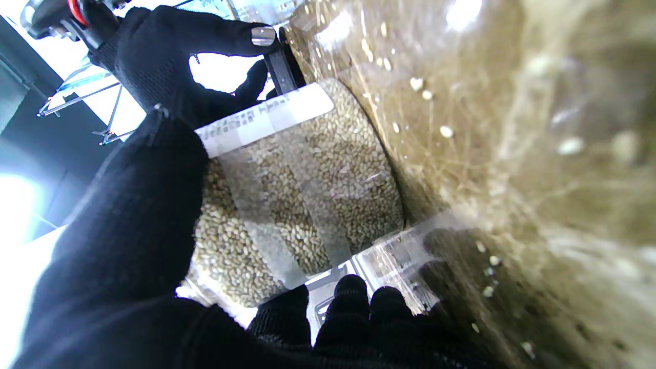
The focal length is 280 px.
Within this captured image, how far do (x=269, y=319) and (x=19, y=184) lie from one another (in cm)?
348.3

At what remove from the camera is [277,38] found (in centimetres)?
18.7

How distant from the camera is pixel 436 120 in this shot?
0.207ft

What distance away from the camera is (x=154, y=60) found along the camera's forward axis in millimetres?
178

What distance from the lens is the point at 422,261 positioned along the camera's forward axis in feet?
0.384

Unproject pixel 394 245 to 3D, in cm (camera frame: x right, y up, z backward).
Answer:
(3.4, -3.1, -15.1)

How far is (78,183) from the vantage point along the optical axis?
2.715 meters

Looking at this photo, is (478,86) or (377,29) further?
(377,29)

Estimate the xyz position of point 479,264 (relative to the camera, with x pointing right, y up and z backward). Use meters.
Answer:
(0.039, -0.020, -0.074)

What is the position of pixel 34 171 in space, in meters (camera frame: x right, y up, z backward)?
(-2.686, 0.156, -2.482)

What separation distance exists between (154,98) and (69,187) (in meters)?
3.430

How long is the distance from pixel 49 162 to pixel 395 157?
12.046 ft

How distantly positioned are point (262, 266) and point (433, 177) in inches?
2.56

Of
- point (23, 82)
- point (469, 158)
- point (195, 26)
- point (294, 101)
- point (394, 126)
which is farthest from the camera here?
point (23, 82)

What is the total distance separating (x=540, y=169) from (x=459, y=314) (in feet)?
0.263

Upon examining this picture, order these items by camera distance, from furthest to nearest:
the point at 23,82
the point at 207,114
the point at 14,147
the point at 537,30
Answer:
the point at 23,82 > the point at 14,147 > the point at 207,114 > the point at 537,30

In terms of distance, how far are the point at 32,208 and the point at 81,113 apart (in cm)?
101.8

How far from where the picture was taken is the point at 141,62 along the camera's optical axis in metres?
0.178

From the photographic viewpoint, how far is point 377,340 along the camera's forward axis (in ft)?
0.320

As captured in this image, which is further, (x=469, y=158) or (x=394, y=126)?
(x=394, y=126)

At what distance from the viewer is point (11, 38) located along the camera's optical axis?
116.08 inches

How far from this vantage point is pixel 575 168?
3.7 cm
